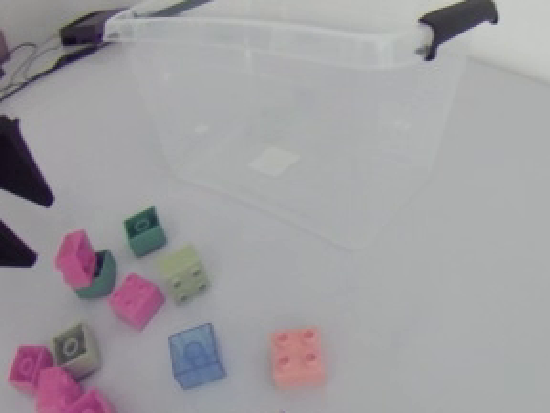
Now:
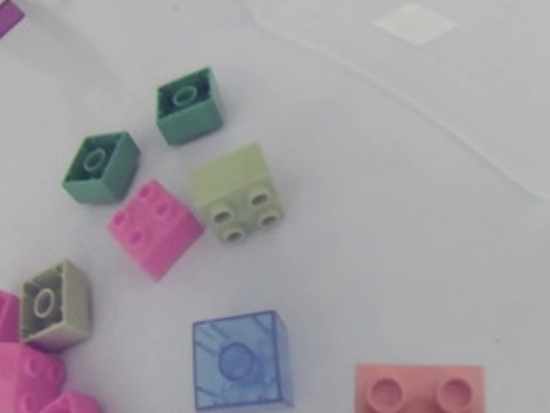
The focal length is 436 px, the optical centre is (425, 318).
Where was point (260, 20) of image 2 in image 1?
[177, 172]
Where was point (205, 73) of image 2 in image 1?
[152, 210]
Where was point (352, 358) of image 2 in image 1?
[255, 347]
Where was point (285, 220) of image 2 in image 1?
[211, 287]
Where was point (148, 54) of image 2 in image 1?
[105, 200]
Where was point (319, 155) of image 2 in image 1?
[226, 251]
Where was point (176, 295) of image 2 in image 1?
[154, 335]
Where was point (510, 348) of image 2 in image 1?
[342, 327]
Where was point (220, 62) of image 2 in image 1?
[158, 203]
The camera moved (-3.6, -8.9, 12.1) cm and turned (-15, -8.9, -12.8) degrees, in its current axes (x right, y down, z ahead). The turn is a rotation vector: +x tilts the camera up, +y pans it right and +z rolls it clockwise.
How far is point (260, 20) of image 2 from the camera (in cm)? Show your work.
Match in image 1: (177, 172)
Lens distortion: too large to triangulate
Estimated depth ≈ 22.4 cm
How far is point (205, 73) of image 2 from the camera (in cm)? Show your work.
Match in image 1: (152, 210)
Lens distortion: too large to triangulate
Estimated depth ≈ 18.0 cm
